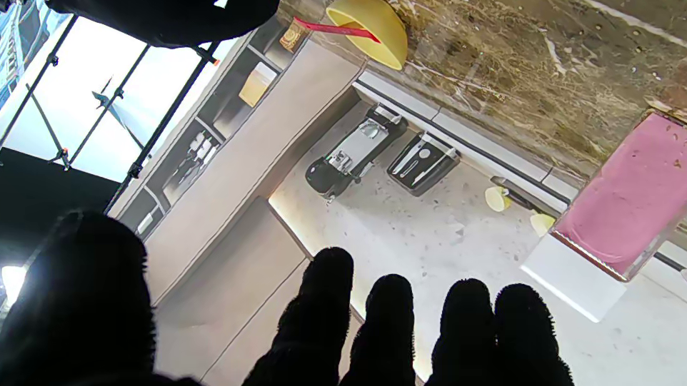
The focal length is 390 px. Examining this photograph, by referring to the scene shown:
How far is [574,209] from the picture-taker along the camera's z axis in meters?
0.26

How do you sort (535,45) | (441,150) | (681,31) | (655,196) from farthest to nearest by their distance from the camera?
(441,150)
(535,45)
(655,196)
(681,31)

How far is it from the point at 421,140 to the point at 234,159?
1.504 ft

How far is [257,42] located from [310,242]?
0.60 metres

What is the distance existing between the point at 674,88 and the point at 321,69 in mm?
789

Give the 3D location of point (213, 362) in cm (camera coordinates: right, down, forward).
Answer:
(-23.9, 31.4, 70.8)

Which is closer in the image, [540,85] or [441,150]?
[540,85]

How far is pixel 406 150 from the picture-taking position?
0.71m

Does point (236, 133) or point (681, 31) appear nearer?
point (681, 31)

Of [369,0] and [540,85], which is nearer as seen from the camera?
[540,85]

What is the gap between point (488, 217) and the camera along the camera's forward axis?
0.59m

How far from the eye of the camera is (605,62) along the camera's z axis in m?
0.24

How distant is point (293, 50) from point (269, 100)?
152 mm

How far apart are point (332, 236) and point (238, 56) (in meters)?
0.60

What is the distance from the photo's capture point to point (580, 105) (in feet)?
1.04

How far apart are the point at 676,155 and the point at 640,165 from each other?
0.067ft

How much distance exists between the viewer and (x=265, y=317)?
699 millimetres

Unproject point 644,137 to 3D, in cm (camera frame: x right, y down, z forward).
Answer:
(19.3, -3.6, 24.8)

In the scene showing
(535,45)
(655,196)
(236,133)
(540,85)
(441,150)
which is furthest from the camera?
(236,133)

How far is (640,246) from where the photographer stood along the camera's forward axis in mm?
242

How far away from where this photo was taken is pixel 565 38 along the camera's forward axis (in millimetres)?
250

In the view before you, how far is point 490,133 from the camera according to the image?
0.58 m

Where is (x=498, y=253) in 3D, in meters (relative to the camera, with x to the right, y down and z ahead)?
(0.222, 0.088, 0.552)
